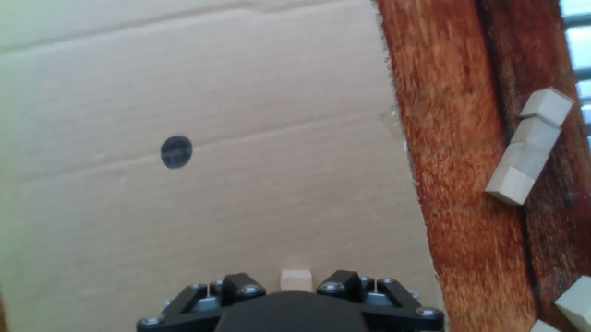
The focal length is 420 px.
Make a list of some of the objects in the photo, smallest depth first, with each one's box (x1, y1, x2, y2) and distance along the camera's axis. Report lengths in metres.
1. wooden block: [280, 270, 313, 292]; 0.264 m
2. wooden block: [486, 167, 535, 206]; 0.280 m
3. wooden block: [499, 142, 549, 180]; 0.282 m
4. brown cardboard sheet: [0, 0, 442, 332]; 0.282 m
5. wooden block: [521, 88, 573, 127]; 0.283 m
6. wooden block: [511, 117, 561, 154]; 0.283 m

